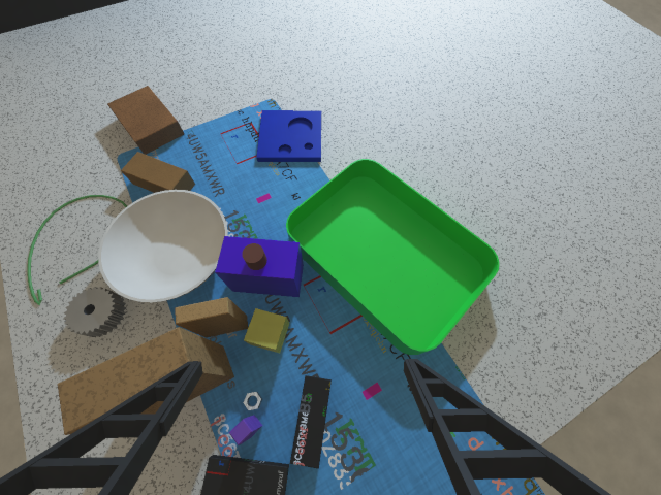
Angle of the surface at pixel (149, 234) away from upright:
56 deg
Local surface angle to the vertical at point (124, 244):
41 deg
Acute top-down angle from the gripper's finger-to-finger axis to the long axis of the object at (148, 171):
24 deg
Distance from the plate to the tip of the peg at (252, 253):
2.0 cm
